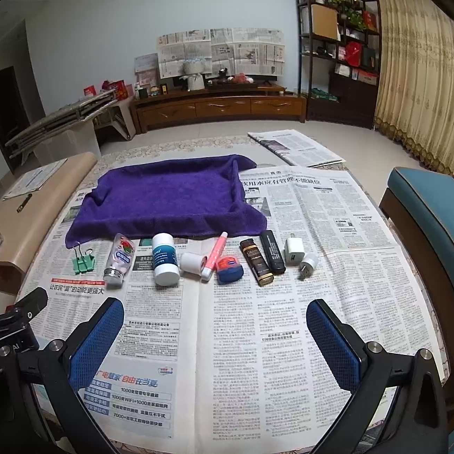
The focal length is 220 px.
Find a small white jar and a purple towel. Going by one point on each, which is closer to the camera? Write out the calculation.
Small white jar: at (165, 264), depth ~ 28.0 cm
Purple towel: at (178, 197), depth ~ 42.5 cm
Compare the depths: 28.0 < 42.5
Closer: small white jar
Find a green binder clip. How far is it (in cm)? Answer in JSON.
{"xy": [83, 264], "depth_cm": 32.0}
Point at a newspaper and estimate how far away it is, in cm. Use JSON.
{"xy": [291, 145], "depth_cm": 57.3}
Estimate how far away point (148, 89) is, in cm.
175.8
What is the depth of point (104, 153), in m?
1.78
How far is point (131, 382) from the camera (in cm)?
20.3
